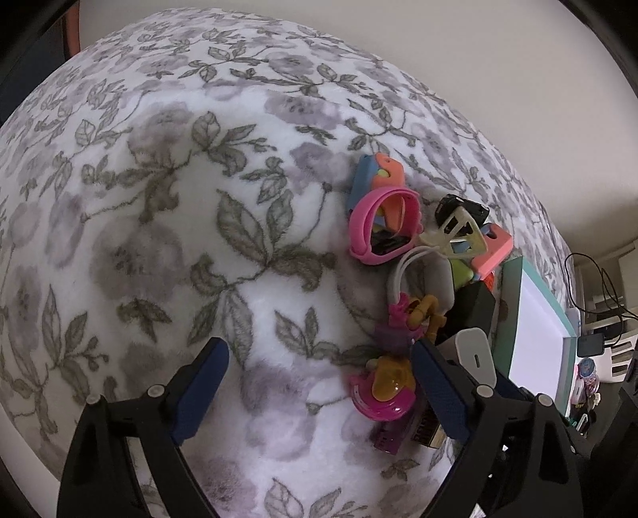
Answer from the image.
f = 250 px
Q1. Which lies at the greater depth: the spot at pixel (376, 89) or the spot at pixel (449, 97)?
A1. The spot at pixel (449, 97), it's more distant.

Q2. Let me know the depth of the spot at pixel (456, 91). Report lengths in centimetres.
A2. About 30.0 centimeters.

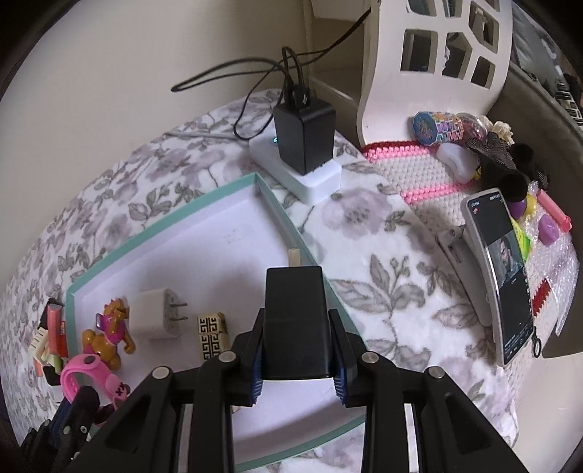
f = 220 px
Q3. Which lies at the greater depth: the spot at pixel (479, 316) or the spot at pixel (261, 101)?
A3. The spot at pixel (261, 101), it's more distant.

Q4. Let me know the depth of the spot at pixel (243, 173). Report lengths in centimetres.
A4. About 25.3 centimeters.

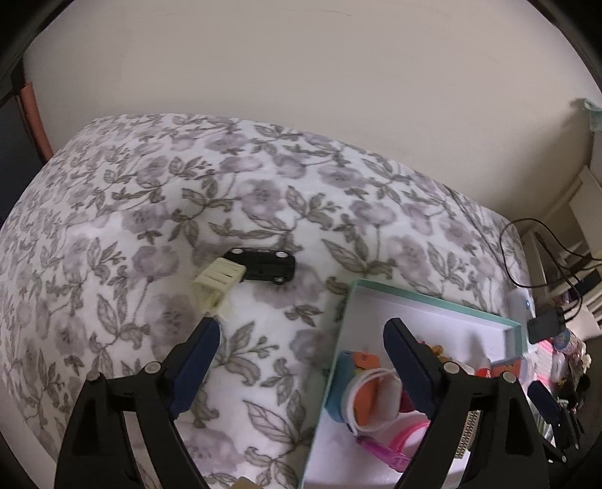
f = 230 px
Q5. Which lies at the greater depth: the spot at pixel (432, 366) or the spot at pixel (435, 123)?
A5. The spot at pixel (435, 123), it's more distant.

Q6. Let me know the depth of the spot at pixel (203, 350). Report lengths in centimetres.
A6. About 8.9 centimeters.

